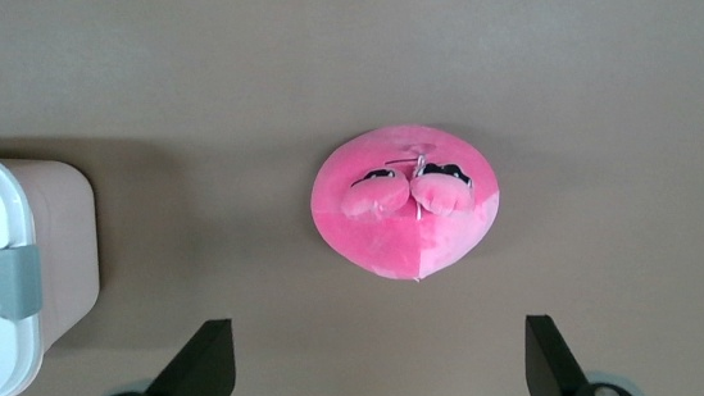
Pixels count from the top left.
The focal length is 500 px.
- the lid seen at column 21, row 294 left/right from fingers: 0.337 m to the left.
- the toy seen at column 405, row 195 depth along approach from the gripper tips: 0.245 m.
- gripper lateral delta to the toy seen at column 405, row 195: 0.007 m to the right.
- gripper advance to level with the lid seen at column 21, row 294: 0.268 m.
